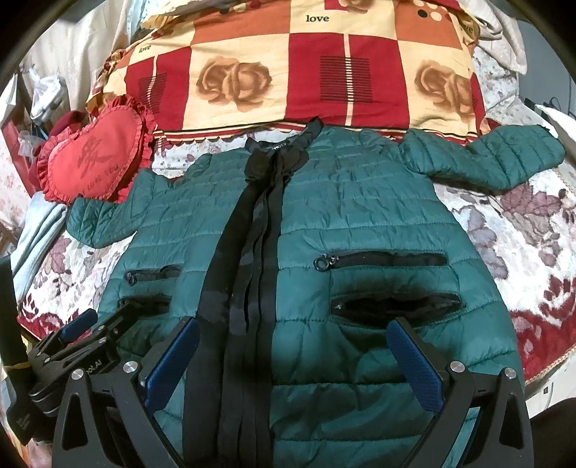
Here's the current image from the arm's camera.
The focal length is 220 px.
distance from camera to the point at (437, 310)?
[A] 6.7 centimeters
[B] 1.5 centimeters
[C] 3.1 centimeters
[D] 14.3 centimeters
[D]
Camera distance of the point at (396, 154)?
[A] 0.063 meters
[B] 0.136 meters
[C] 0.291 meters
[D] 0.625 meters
[C]
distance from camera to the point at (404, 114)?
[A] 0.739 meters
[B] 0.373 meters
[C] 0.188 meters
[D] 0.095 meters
[B]
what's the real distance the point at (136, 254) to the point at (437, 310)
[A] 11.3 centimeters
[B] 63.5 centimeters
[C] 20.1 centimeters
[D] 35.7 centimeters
[D]
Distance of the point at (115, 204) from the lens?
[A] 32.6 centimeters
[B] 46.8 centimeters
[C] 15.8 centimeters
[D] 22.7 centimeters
[B]
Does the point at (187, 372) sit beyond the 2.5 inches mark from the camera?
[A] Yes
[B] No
[A]
